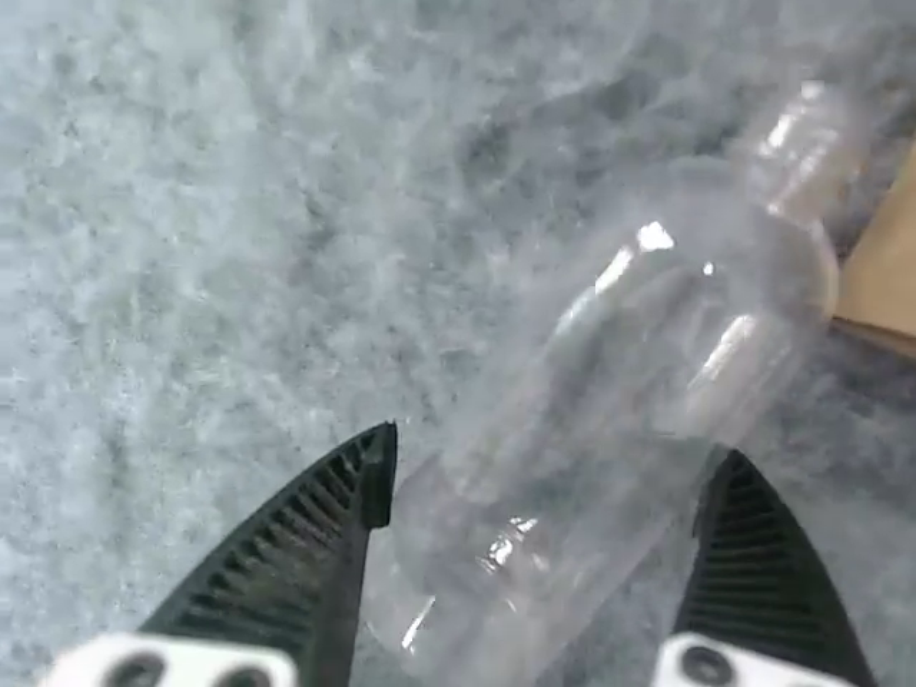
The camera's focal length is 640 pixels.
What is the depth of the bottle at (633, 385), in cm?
14.1
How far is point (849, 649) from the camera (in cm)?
7.8
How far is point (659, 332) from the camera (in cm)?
14.0
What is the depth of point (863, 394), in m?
0.136
